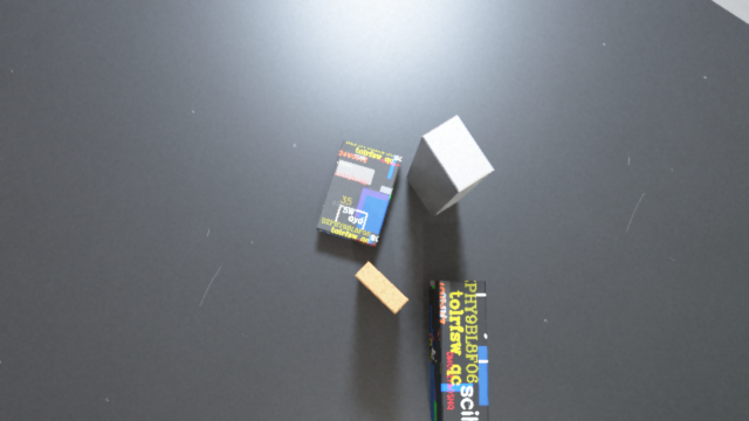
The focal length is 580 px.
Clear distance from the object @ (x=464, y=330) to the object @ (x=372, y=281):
2.0 cm
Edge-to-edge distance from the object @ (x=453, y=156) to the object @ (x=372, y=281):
5.5 cm
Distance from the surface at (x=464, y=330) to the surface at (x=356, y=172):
12.8 cm
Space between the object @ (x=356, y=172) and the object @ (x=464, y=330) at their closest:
4.4 cm
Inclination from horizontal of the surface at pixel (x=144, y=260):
0 degrees
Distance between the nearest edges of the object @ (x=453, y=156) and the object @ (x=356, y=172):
0.7 cm
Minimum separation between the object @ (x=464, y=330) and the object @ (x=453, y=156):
4.4 cm
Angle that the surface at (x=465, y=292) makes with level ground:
0 degrees
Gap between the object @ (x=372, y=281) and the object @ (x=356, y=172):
1.3 cm
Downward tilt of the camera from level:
83 degrees
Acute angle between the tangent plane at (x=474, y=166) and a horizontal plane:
0 degrees
